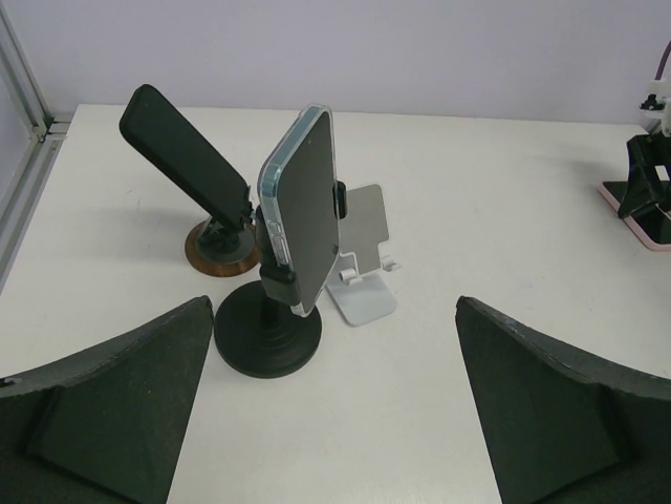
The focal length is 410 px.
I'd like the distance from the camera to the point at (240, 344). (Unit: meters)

0.41 meters.

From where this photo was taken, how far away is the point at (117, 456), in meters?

The camera is 0.09 meters from the point at (117, 456).

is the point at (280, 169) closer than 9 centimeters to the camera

No

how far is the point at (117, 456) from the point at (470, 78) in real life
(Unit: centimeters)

I get 79 centimeters.

